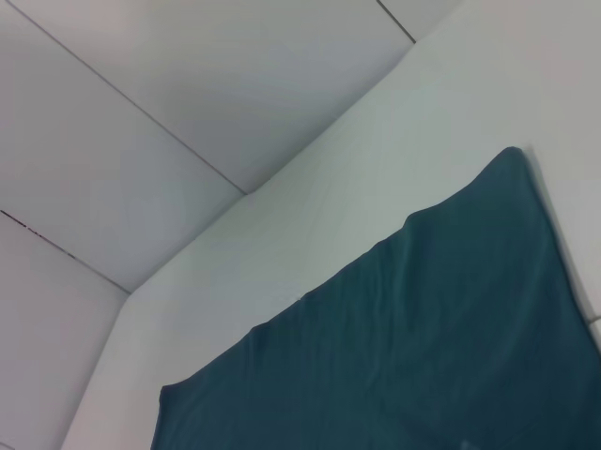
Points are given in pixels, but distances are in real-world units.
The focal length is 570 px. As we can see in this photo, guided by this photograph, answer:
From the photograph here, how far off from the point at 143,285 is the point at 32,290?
204mm

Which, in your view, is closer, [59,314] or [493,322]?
[493,322]

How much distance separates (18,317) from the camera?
1.04 m

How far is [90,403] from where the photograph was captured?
3.190ft

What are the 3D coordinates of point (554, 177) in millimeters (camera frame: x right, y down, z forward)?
(193, -39, 447)

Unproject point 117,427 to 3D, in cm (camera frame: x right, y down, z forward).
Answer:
(-26.8, 28.6, 81.8)

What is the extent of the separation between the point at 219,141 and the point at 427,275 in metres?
0.58

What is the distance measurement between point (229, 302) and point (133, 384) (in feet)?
0.74

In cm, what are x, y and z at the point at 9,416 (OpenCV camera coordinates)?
(-48.2, 30.8, 93.3)

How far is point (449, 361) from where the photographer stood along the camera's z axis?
41.0 cm

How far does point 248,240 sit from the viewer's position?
878 mm

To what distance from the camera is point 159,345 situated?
89.3 cm

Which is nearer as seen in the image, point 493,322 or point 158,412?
point 493,322

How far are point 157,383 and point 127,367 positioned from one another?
0.536 ft

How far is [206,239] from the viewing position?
41.31 inches

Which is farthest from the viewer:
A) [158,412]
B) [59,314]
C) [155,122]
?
[59,314]

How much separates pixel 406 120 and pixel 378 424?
1.340 ft

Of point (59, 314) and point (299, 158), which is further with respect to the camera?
point (59, 314)

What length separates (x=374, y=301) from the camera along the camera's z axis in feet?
1.73

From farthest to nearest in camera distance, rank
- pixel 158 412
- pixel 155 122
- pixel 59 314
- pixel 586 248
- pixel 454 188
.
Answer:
pixel 59 314, pixel 155 122, pixel 158 412, pixel 454 188, pixel 586 248

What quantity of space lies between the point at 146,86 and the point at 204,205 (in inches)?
9.45

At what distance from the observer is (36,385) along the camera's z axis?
99.2 cm

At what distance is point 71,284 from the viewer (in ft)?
3.77
